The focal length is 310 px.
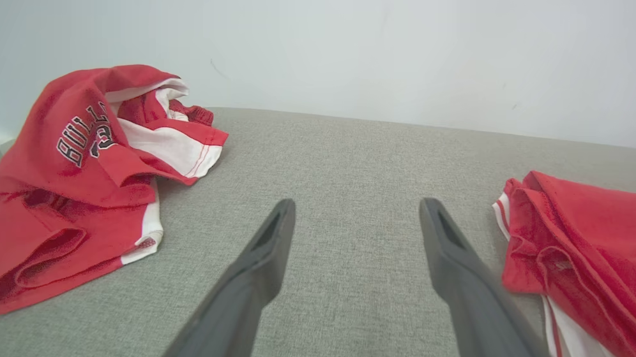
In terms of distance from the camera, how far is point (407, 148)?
0.358 meters

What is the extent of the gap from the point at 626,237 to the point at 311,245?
21.8cm

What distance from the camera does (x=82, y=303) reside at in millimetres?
199

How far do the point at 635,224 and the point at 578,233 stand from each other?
0.056 meters

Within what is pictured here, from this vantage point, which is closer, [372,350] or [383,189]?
[372,350]

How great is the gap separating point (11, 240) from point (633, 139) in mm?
915

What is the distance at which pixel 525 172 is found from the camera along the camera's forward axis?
0.307 m

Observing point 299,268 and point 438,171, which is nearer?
point 299,268

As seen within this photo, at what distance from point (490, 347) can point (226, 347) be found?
5.4cm

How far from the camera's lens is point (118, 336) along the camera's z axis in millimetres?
181

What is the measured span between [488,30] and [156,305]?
1.988 ft

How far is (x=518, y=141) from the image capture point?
1.273 ft

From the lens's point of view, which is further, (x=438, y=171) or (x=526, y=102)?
(x=526, y=102)

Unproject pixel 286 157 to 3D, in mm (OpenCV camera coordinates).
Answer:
(-33, -23, 337)

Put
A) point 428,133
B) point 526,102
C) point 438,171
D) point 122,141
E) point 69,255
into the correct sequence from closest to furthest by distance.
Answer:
point 69,255, point 122,141, point 438,171, point 428,133, point 526,102

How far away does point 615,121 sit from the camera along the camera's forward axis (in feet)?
1.740

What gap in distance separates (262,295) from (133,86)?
0.303 metres

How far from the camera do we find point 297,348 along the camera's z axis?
0.557 ft

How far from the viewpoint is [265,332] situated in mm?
178

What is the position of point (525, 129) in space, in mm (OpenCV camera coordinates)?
(412, -100, 570)

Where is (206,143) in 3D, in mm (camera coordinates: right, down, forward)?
(-111, -35, 325)

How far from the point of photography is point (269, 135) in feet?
1.284

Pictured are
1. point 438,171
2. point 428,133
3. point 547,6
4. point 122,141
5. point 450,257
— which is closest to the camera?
point 450,257
